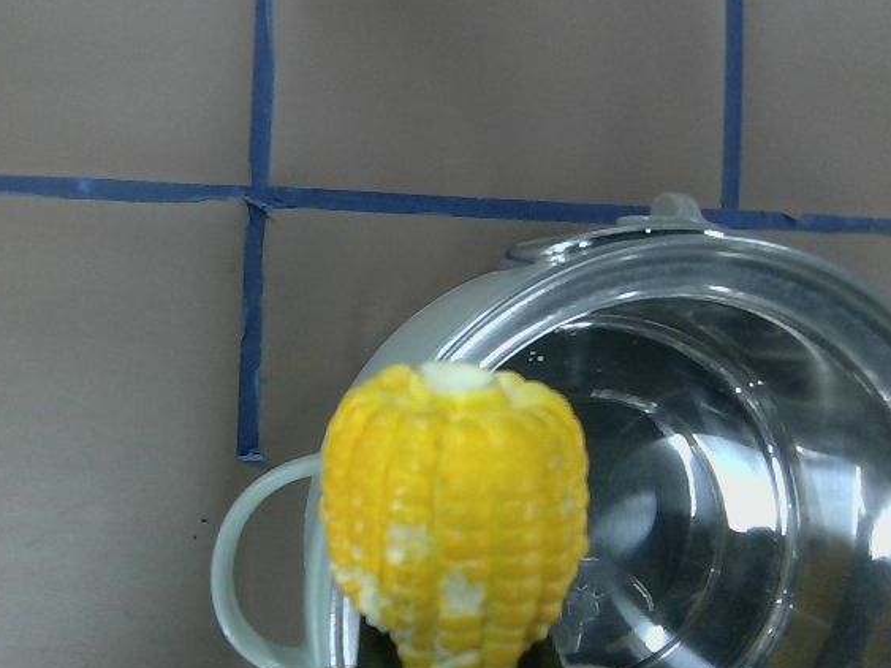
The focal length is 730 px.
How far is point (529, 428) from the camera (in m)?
0.13
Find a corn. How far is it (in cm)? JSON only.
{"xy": [454, 505], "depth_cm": 12.6}
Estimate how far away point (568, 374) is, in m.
0.31
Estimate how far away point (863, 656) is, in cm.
27.6
